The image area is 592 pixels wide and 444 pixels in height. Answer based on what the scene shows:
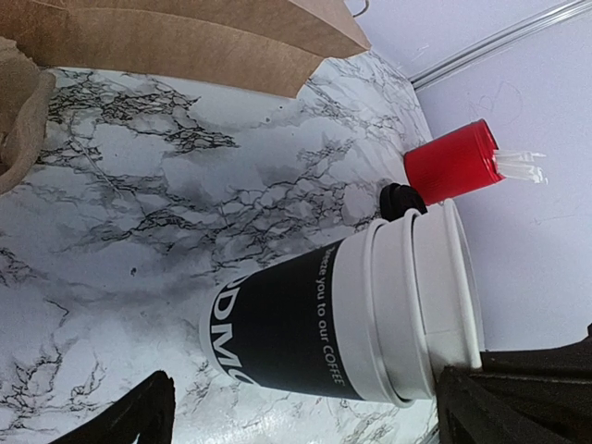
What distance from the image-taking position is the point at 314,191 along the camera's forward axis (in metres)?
0.323

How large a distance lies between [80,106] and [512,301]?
2.686ft

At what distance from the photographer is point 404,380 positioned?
97 millimetres

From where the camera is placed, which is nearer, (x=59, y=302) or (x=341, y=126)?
(x=59, y=302)

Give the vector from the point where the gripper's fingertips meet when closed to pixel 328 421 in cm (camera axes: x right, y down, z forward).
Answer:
(2.4, 12.5, 15.7)

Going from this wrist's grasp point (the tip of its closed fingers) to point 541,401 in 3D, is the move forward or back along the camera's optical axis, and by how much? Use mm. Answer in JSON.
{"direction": "back", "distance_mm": 27}

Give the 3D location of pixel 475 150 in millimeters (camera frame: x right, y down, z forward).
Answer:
(264, -117, 414)

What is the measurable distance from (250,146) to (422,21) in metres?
0.551

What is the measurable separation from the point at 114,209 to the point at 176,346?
99mm

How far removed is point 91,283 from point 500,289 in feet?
2.503

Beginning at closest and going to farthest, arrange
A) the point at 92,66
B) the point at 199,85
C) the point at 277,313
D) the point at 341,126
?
the point at 277,313, the point at 92,66, the point at 199,85, the point at 341,126

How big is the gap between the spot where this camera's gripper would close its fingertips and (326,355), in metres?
0.022

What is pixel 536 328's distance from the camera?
55.3 cm

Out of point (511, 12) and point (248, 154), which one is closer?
point (248, 154)

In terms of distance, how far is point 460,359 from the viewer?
0.280ft

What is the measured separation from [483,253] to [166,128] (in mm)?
709

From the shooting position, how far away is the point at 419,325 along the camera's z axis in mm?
91

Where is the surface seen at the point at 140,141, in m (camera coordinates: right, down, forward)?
(-0.120, -0.064, 0.205)

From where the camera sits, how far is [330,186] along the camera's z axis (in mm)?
344

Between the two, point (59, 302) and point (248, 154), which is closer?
point (59, 302)

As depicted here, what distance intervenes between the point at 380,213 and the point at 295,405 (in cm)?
26.5

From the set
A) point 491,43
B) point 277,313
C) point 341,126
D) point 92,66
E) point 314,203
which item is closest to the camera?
point 277,313

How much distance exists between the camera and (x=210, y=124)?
0.254 m

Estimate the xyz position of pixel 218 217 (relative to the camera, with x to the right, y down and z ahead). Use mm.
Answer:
(-64, -8, 237)

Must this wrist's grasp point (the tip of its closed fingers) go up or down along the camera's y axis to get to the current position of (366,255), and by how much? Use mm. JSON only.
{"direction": "up", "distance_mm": 43}

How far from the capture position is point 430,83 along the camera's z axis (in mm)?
749

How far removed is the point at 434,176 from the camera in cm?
47.1
